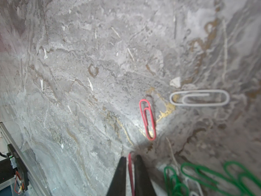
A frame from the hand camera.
the spot at pixel (108, 28) camera range: 9.6 centimetres.
the spot at pixel (98, 20) camera range: 10.0 centimetres.
the spot at pixel (186, 9) camera range: 6.2 centimetres.
the spot at pixel (53, 2) camera range: 13.8 centimetres.
